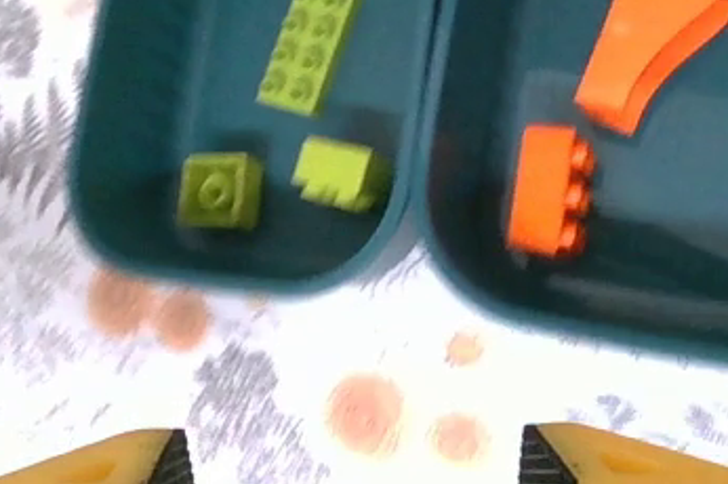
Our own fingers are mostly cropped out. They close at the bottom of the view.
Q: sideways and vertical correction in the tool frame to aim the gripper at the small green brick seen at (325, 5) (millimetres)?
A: left by 9 mm and down by 32 mm
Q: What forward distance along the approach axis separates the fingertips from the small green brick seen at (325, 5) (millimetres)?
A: 319 mm
